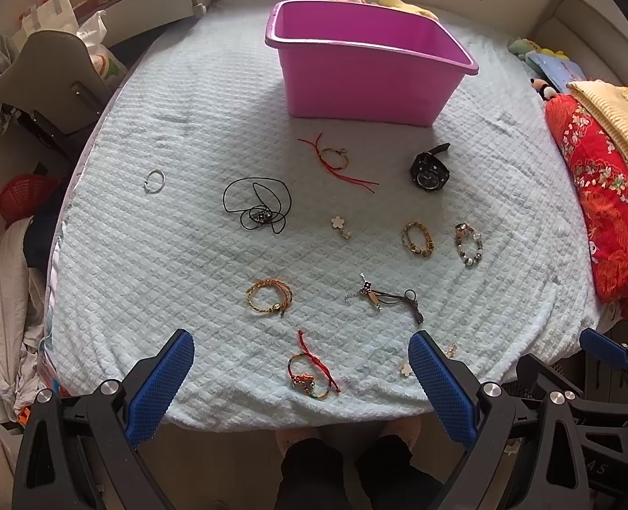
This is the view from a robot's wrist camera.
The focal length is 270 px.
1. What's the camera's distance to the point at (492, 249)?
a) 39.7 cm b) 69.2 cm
a
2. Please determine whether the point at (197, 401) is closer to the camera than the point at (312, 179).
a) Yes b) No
a
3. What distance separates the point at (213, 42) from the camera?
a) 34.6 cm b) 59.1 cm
b
